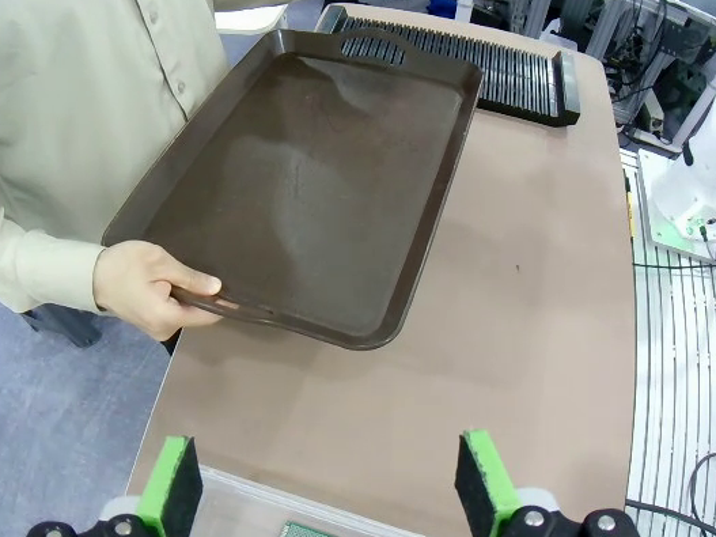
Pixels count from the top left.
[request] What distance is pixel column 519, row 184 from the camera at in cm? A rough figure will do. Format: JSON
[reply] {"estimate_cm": 72}
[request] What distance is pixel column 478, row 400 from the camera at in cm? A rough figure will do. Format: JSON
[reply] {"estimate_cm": 56}
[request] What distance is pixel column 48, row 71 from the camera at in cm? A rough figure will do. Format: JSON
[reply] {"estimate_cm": 37}
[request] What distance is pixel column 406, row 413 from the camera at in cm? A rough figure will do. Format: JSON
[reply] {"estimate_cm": 55}
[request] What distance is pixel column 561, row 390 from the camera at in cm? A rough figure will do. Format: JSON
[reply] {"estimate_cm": 57}
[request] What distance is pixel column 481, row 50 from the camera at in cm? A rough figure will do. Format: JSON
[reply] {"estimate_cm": 85}
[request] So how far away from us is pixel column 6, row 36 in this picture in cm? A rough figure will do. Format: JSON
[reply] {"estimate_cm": 31}
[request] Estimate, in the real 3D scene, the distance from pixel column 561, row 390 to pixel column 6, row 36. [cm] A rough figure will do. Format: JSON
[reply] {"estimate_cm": 71}
